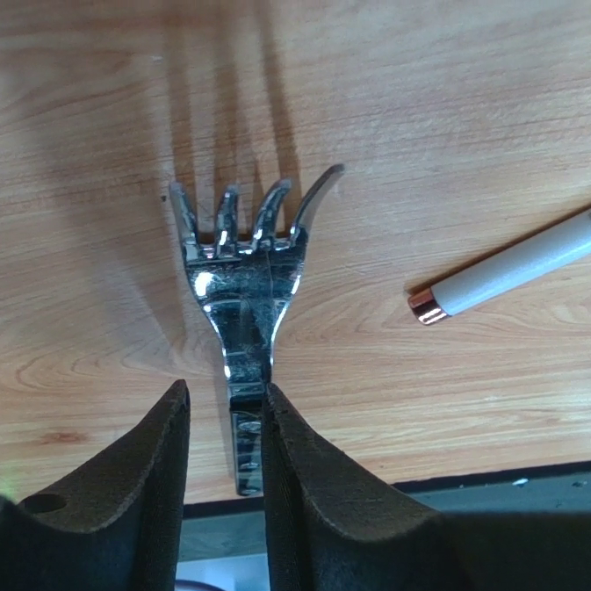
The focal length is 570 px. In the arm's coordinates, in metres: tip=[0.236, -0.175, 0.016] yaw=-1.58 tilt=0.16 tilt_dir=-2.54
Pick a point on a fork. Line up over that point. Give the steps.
Fork: at (244, 273)
Where the gripper would land: (224, 394)
Offset right in the image ≈ 0.004 m
Offset up in the image ≈ 0.045 m
Image right, in the arm's axes = (cos(yaw), sin(yaw)) = (cos(-1.58), sin(-1.58)) = (-0.009, -1.000)
Image up, in the arm's axes = (-sin(yaw), cos(yaw)) = (1.000, -0.009)
Move = offset right * image right + offset up * image up = 0.004 * (-0.009, -1.000) + 0.045 * (1.000, -0.009) = (0.045, -0.004) m
Target = tip + move = (0.236, -0.175) + (0.045, -0.004) = (0.281, -0.179) m
Distance to move = sqrt(0.045^2 + (-0.004)^2) = 0.045 m
Lined up before moving (within 0.02 m)? 0.045 >= 0.02, so no
